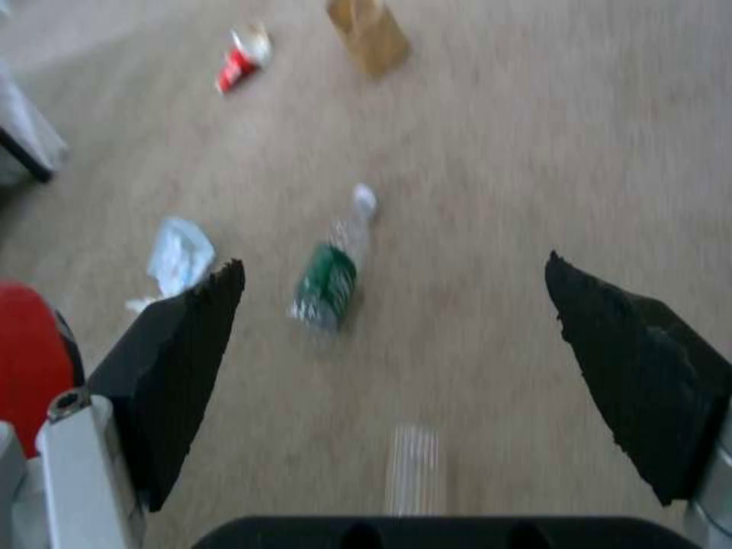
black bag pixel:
not in view
estimated 3D distance, pixel (296,373) to the red-white wrapper at (242,57):
24in
which nearer pixel (477,59) or the green-labelled bottle:
the green-labelled bottle
